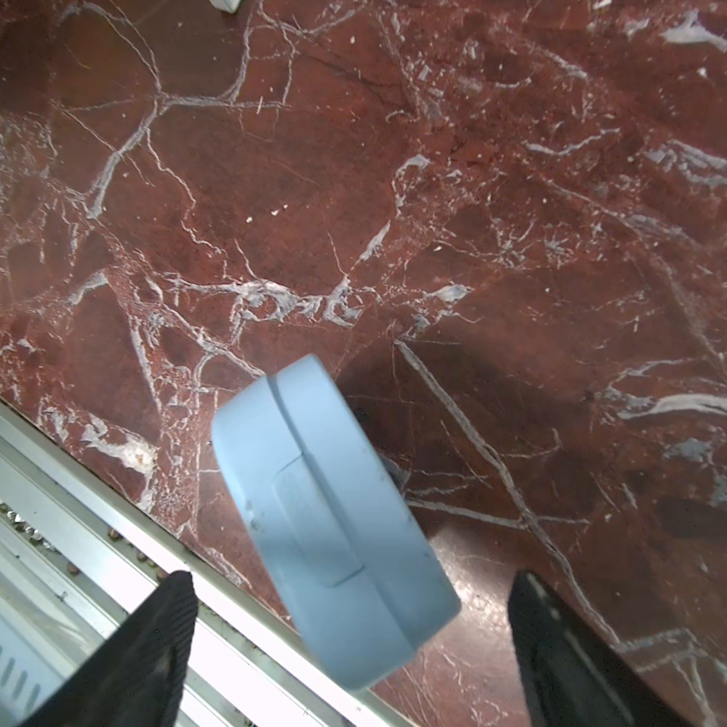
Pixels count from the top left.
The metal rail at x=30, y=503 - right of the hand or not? nope
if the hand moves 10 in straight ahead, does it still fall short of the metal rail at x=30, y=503 nope
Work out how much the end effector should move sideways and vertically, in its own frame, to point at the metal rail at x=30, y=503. left 7.6 in, down 3.7 in
